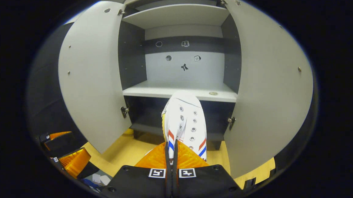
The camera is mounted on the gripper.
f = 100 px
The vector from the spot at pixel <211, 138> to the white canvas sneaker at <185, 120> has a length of 28 cm.
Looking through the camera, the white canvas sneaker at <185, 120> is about 16 cm away.
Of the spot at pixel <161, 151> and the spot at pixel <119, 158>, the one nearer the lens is the spot at pixel <161, 151>.
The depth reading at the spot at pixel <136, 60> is 46 cm.
